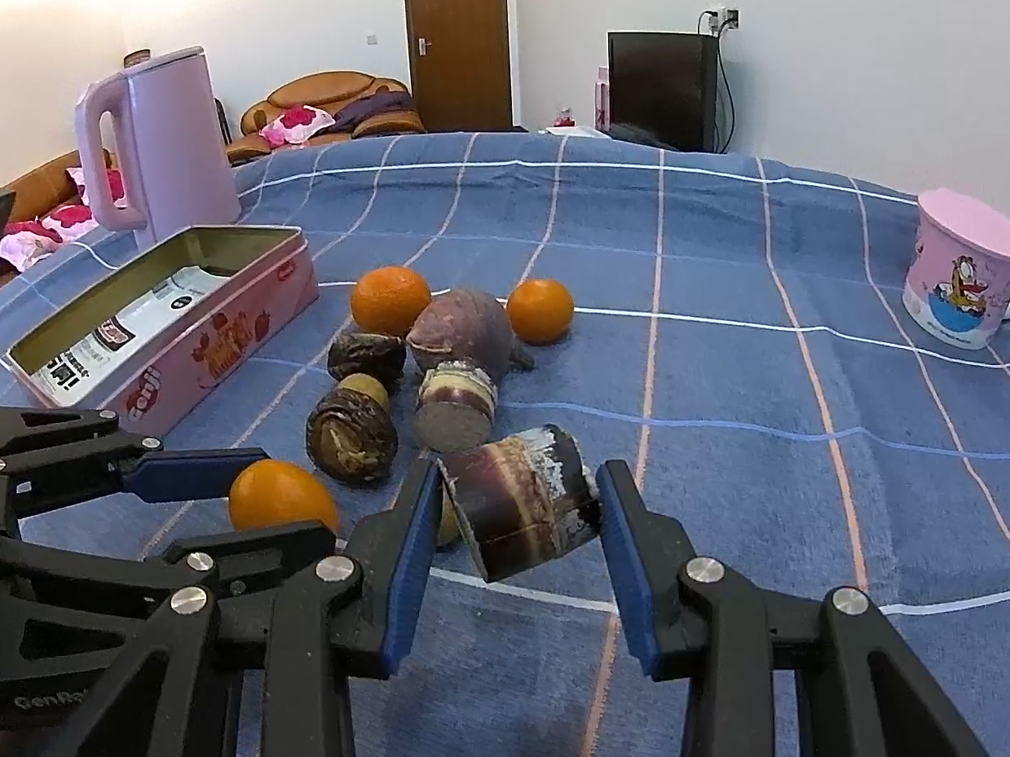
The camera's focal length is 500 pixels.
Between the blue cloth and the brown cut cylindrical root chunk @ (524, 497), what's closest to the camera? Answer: Looks like the brown cut cylindrical root chunk.
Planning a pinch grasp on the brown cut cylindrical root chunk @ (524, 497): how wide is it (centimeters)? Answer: About 3.0 centimetres, judging by the image.
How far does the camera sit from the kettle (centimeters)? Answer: Its depth is about 41.3 centimetres.
